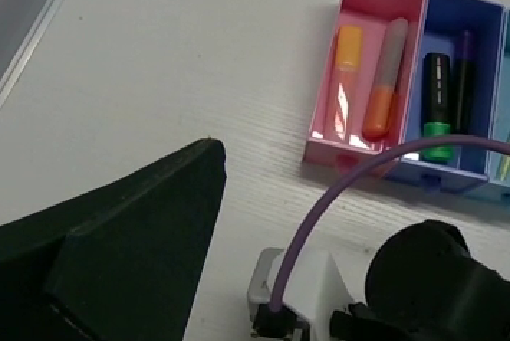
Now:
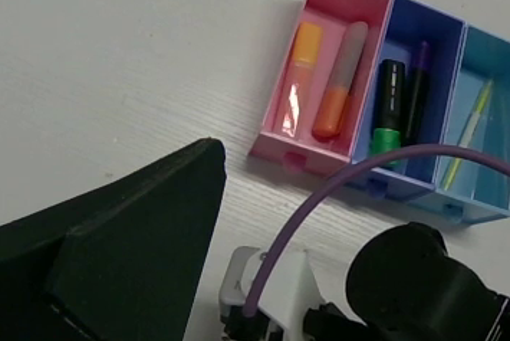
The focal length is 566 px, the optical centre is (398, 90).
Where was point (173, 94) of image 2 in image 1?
[225, 109]
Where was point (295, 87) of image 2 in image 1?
[342, 90]
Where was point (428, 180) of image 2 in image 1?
[481, 171]
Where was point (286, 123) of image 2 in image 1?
[338, 127]
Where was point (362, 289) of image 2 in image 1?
moved
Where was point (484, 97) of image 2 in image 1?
out of view
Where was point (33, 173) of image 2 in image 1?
hidden
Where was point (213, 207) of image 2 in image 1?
on the gripper
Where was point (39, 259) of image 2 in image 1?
on the gripper
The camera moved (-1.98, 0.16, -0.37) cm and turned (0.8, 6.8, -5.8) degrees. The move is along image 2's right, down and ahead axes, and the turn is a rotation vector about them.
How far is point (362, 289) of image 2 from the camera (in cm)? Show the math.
In image 1: it moved, so can't triangulate
Depth by eye ≈ 29.4 cm
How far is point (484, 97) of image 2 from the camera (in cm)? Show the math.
In image 1: out of view, so can't triangulate
Depth by eye ≈ 59.0 cm
